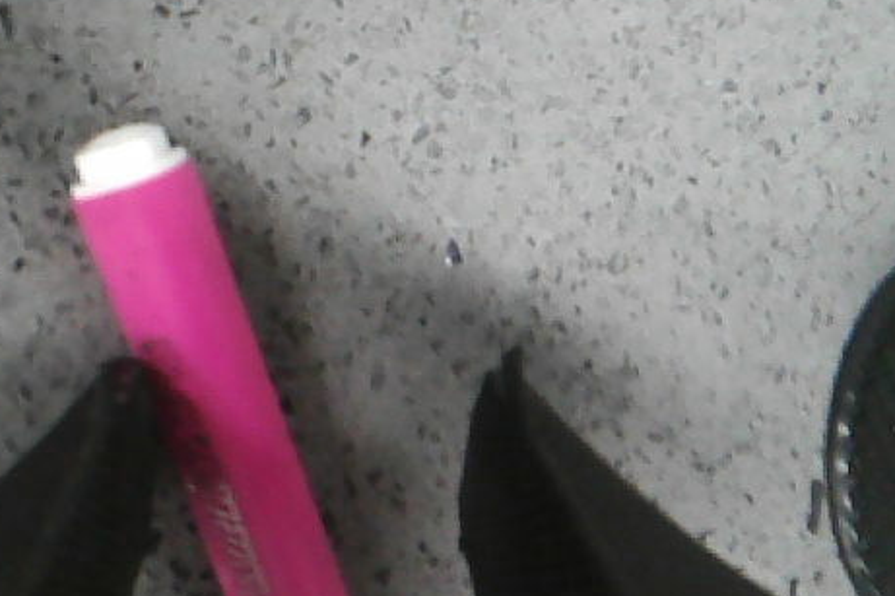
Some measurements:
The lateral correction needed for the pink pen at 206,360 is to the left.
